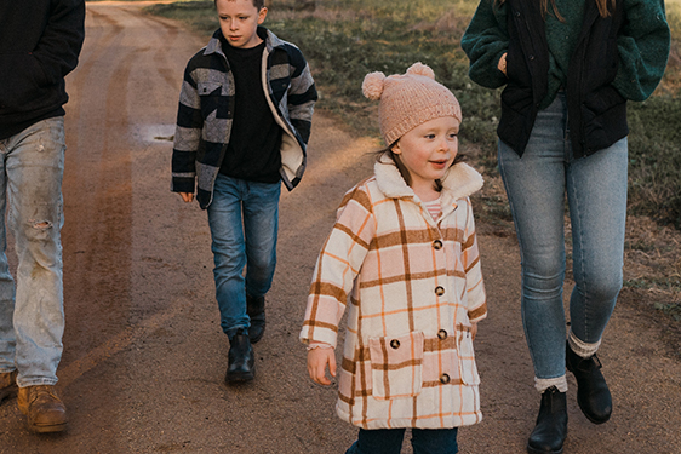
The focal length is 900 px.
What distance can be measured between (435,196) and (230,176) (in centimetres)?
169

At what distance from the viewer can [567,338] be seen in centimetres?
409

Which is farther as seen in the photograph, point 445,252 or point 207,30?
point 207,30

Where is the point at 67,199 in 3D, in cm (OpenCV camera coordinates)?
(-234, -24, 756)

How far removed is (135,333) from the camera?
484 cm

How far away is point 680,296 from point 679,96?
6.89 m

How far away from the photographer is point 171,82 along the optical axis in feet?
48.4

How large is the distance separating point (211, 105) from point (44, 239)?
100cm

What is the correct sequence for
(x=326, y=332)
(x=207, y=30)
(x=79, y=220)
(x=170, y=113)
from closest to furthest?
(x=326, y=332), (x=79, y=220), (x=170, y=113), (x=207, y=30)

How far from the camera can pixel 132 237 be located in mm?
6557

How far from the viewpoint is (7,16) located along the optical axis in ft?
11.7

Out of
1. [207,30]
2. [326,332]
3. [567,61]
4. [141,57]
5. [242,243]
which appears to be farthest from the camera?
[207,30]

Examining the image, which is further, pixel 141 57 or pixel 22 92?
pixel 141 57

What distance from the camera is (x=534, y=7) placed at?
3432 mm

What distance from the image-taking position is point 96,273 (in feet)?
18.9

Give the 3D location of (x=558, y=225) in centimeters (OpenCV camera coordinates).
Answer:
(85, -1, 360)

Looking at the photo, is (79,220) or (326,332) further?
(79,220)

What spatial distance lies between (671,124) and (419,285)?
808 cm

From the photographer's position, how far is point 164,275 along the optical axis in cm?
578

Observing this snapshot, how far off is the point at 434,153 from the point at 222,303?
1922mm

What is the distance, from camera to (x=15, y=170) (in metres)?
3.71

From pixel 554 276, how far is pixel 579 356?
0.44m

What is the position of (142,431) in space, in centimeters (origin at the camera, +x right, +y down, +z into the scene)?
(-83, 84, 378)
